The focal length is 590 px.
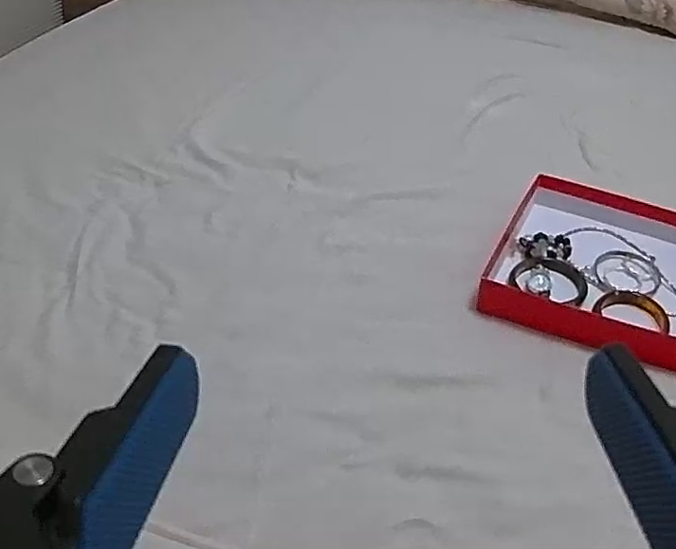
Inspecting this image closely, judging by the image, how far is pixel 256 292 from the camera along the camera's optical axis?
0.515 metres

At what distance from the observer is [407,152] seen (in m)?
0.714

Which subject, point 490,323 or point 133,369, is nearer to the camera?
point 133,369

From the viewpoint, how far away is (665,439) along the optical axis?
8.2cm

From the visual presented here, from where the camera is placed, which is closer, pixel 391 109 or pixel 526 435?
pixel 526 435

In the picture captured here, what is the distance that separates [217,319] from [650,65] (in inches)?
41.97

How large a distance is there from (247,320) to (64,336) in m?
0.161

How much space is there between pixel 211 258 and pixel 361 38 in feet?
2.307

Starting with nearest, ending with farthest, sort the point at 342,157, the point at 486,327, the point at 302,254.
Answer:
the point at 486,327, the point at 302,254, the point at 342,157

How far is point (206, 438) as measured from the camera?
39.5 cm

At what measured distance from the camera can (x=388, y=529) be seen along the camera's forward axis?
345 mm

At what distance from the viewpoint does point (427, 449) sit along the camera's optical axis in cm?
39.3

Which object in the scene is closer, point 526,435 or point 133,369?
point 526,435

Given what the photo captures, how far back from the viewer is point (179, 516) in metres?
0.347

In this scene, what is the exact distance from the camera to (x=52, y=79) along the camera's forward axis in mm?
898

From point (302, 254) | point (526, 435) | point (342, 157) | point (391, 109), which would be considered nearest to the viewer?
point (526, 435)

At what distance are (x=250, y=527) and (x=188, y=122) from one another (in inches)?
22.87

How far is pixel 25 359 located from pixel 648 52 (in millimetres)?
1328

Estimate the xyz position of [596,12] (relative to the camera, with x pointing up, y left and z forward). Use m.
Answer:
(0.690, -0.691, 1.336)

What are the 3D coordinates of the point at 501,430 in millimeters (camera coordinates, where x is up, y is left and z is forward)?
(-116, -115, 403)

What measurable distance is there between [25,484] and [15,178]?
69.0 cm

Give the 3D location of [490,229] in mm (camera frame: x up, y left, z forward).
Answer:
(45, -159, 593)

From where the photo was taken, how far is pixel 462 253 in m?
0.560
